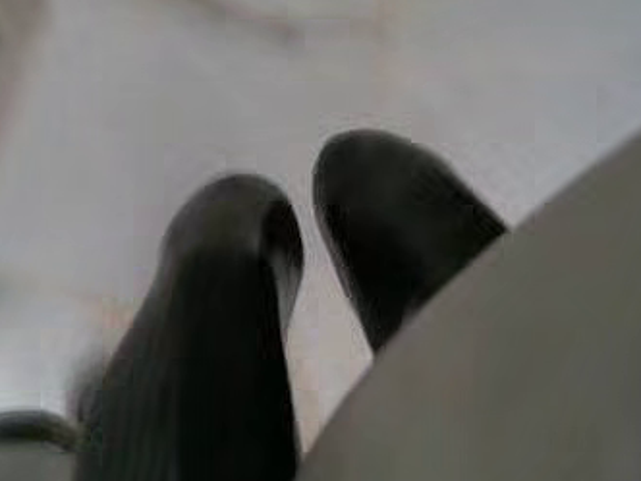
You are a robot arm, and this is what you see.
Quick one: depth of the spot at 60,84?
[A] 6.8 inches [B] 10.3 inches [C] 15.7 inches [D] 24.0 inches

D

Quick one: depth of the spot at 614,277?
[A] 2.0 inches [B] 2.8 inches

B

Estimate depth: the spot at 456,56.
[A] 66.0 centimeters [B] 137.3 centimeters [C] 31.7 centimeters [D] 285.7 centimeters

A

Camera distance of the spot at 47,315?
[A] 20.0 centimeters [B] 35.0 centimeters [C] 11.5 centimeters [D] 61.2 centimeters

D

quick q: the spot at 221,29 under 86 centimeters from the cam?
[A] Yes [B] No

A

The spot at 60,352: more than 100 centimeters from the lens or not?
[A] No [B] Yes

A

